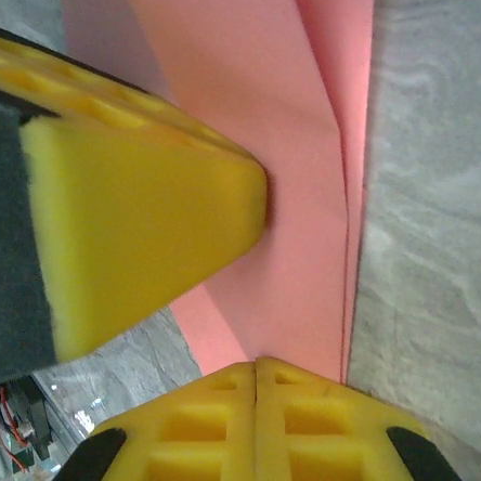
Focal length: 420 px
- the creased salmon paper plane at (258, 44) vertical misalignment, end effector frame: 6.9 cm up
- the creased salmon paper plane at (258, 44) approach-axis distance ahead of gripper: 0.6 cm
